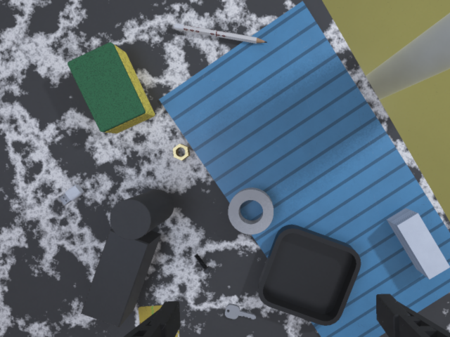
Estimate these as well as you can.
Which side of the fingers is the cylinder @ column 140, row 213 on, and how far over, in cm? 14.2 cm to the left.
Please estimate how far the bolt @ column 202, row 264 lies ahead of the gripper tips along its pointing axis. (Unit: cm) 24.4 cm.
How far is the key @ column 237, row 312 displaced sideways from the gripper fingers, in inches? 1.7 in to the left.
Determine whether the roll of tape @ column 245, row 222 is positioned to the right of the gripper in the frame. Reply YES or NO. NO.
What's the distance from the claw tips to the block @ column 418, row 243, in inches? 11.3 in.
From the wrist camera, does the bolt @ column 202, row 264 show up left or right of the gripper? Left.
